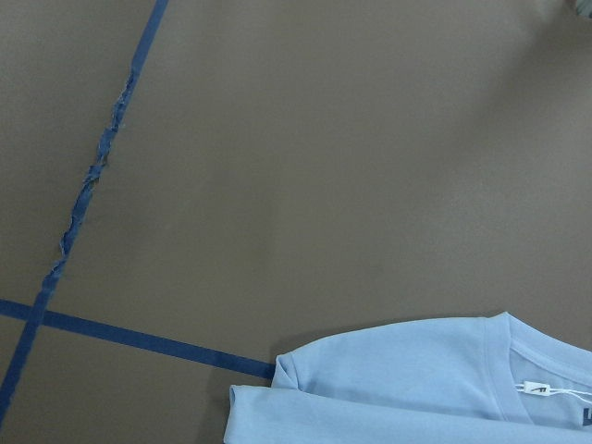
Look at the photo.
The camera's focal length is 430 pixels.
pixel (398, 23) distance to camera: 0.384 m
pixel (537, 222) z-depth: 0.342 m
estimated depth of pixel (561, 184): 0.354 m
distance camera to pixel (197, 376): 0.291 m
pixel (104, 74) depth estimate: 0.345 m
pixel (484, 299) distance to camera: 0.322 m
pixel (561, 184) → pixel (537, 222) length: 0.042 m
